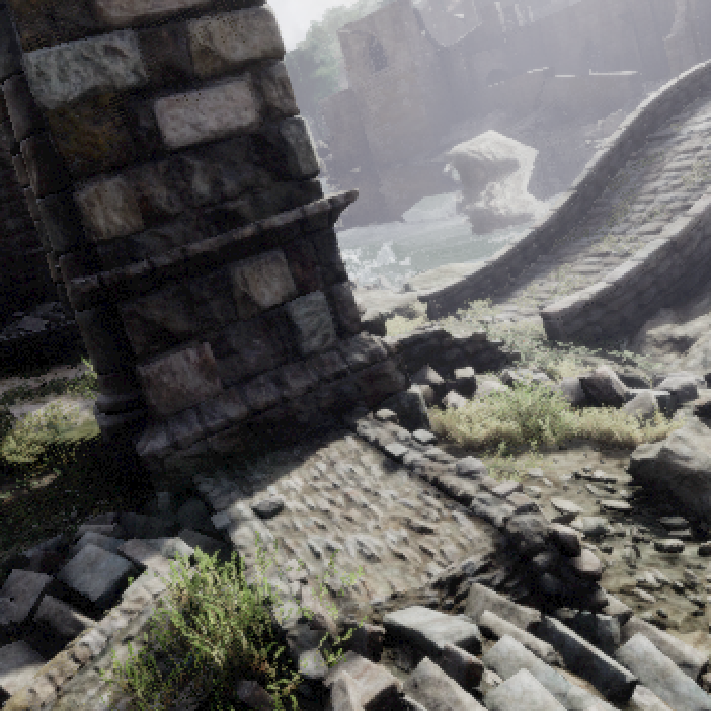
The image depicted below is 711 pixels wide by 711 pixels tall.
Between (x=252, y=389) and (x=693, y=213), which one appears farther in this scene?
(x=693, y=213)

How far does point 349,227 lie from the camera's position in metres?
41.1

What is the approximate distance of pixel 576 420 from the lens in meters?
7.38

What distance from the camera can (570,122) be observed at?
1610 inches

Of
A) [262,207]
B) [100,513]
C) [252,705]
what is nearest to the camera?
[252,705]

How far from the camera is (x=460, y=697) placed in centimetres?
351

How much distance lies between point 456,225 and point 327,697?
102 feet

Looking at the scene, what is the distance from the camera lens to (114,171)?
5879 millimetres

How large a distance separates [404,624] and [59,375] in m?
8.12

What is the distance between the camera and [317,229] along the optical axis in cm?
697

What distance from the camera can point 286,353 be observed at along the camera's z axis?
7.04 metres

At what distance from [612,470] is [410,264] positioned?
1991 cm

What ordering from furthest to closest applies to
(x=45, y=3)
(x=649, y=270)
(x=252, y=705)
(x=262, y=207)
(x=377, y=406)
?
(x=649, y=270) → (x=377, y=406) → (x=262, y=207) → (x=45, y=3) → (x=252, y=705)

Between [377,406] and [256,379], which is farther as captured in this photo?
[377,406]

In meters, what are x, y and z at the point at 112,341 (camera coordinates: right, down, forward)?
(-2.62, -0.16, 6.68)

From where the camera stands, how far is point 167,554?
4985 millimetres

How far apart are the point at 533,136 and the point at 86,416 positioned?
39.2m

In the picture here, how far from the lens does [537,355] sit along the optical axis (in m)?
10.3

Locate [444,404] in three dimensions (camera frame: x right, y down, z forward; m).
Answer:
(1.01, 0.53, 8.22)

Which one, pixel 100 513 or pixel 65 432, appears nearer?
pixel 100 513

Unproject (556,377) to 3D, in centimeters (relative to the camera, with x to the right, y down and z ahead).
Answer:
(266, 23, 954)

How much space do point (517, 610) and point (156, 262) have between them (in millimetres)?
4089

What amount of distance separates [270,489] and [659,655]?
3.17 metres
